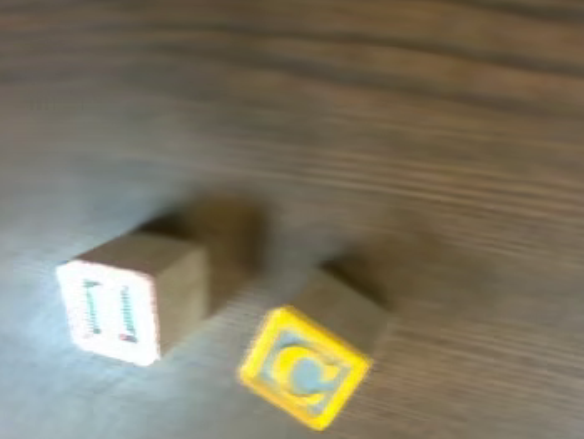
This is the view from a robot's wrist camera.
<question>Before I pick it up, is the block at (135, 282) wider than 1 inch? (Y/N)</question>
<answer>Y</answer>
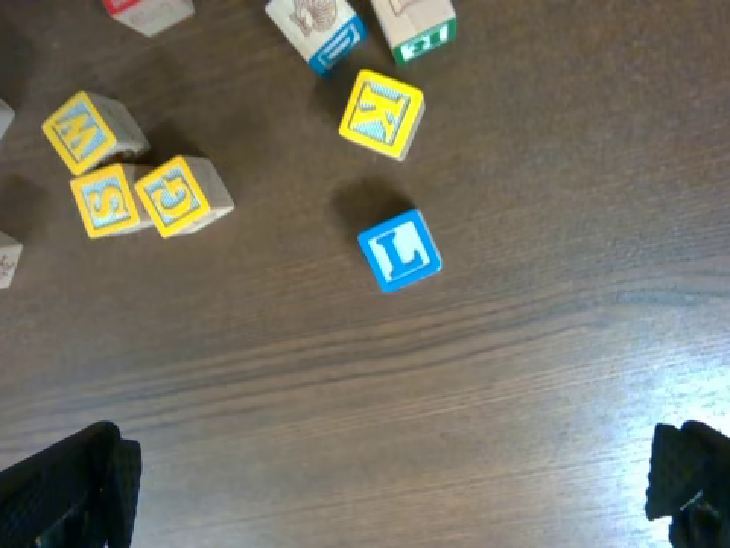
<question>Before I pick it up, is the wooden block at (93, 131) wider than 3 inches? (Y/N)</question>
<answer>N</answer>
